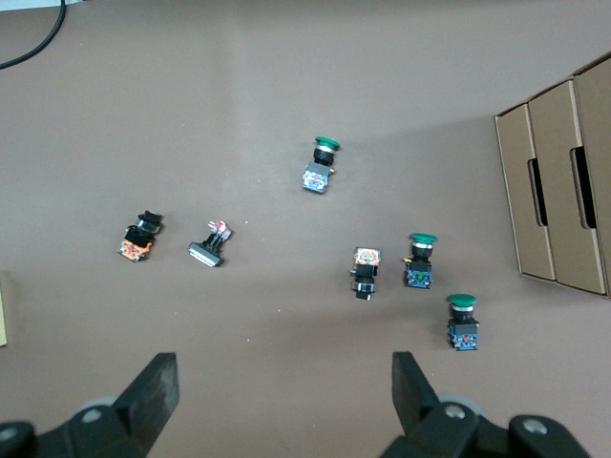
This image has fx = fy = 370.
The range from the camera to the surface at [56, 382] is fifty-nine centimetres.
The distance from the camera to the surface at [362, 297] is fifty-five centimetres.
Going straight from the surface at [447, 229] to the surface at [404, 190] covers nine centimetres.
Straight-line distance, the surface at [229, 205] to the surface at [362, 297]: twenty-four centimetres.
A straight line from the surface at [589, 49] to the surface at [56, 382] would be ninety-seven centimetres long.
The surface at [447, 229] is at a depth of fifty-six centimetres.
